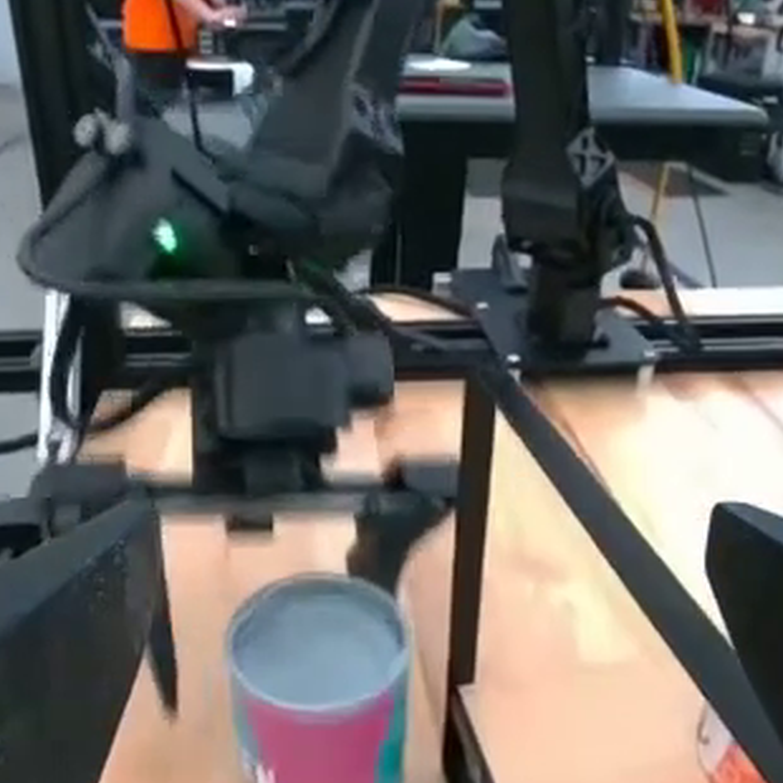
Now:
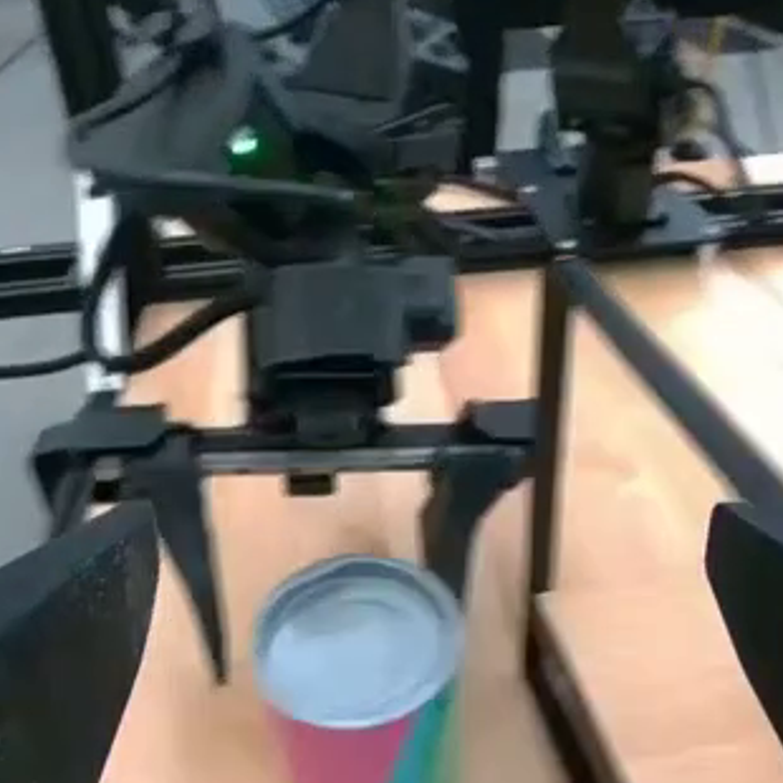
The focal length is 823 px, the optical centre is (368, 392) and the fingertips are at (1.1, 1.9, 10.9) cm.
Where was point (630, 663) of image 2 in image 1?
[545, 759]
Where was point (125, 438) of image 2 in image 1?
[86, 487]
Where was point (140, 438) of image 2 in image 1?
[100, 487]
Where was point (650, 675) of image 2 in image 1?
[565, 772]
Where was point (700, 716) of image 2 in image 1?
out of view
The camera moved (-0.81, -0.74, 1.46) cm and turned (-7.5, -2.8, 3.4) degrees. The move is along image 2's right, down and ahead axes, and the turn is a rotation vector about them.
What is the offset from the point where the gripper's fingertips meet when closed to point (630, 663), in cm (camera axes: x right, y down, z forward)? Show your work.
Match in image 1: (545, 759)
Lens distortion: small
Without the rotation = (545, 759) rotated by (7.5, 2.8, -3.4) degrees = (596, 628)
Disparity in y = 628 - 663 = -35 px
Pixels from centre = 628 - 392 = 236 px
Depth = (focal length * move down - pixels from centre * move ahead) / disparity = (823 * (-0.74) - 236 * 1.46) / (-35) = (-609.02 - 344.56) / (-35) = -953.58 / (-35) = 27.2 cm
Right of the camera = (x - centre x) * depth / focal length = (630 - 368) * 27.2 / 823 = 8.7 cm
Down from the camera = (y - centre y) * depth / focal length = (663 - 392) * 27.2 / 823 = 9.0 cm
Offset = (right, down, depth) - fingertips = (8.7, 9.0, 27.2) - (1.1, 1.9, 10.9) = (7.6, 7.1, 16.3) cm
Between the fingers? no
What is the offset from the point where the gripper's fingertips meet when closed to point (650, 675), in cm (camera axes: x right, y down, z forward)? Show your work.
Match in image 1: (565, 772)
Lens distortion: small
Without the rotation = (565, 772) rotated by (7.5, 2.8, -3.4) degrees = (616, 639)
Disparity in y = 639 - 675 = -36 px
Pixels from centre = 639 - 392 = 247 px
Depth = (focal length * move down - pixels from centre * move ahead) / disparity = (823 * (-0.74) - 247 * 1.46) / (-36) = (-609.02 - 360.62) / (-36) = -969.64 / (-36) = 26.9 cm
Right of the camera = (x - centre x) * depth / focal length = (650 - 368) * 26.9 / 823 = 9.2 cm
Down from the camera = (y - centre y) * depth / focal length = (675 - 392) * 26.9 / 823 = 9.2 cm
Offset = (right, down, depth) - fingertips = (9.2, 9.2, 26.9) - (1.1, 1.9, 10.9) = (8.1, 7.3, 16.0) cm
Between the fingers? no
